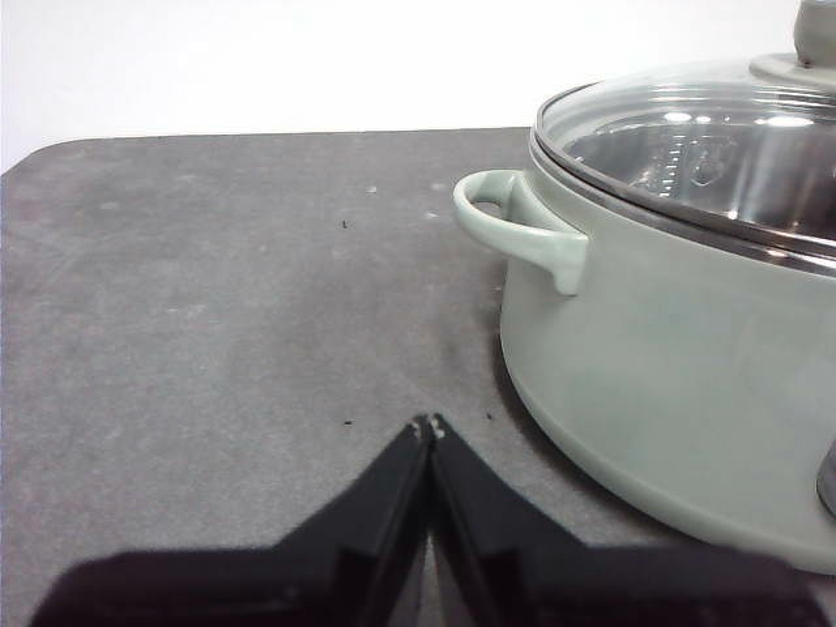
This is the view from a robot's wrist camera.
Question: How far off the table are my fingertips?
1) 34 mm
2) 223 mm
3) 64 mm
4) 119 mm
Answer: 4)

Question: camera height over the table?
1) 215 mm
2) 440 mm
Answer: 1)

